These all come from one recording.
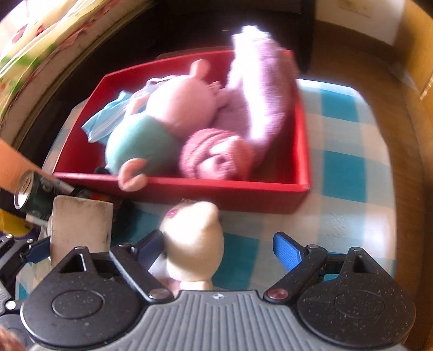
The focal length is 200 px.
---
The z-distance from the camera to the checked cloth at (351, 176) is 18 cm.
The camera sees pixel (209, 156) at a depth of 15 cm.
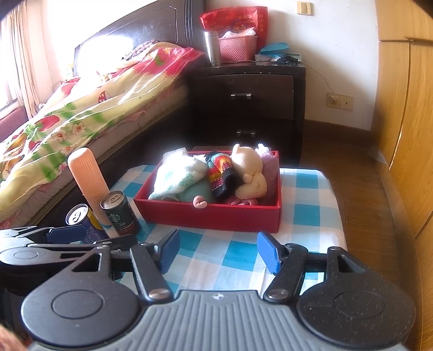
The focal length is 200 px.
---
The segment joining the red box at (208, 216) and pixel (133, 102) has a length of 51 cm.
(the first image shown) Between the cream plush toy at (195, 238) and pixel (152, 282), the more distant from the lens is the cream plush toy at (195, 238).
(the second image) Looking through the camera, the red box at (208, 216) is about 35 cm away.
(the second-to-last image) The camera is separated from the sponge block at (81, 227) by 14 cm.
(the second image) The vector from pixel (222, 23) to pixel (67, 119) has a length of 91 cm.
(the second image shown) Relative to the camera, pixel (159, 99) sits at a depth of 72 cm.
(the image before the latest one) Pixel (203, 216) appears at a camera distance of 12 cm.
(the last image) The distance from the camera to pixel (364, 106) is 87 cm.
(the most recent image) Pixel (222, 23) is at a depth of 83 cm.
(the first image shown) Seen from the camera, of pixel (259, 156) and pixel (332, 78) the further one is pixel (332, 78).
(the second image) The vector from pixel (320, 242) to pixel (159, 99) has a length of 73 cm.
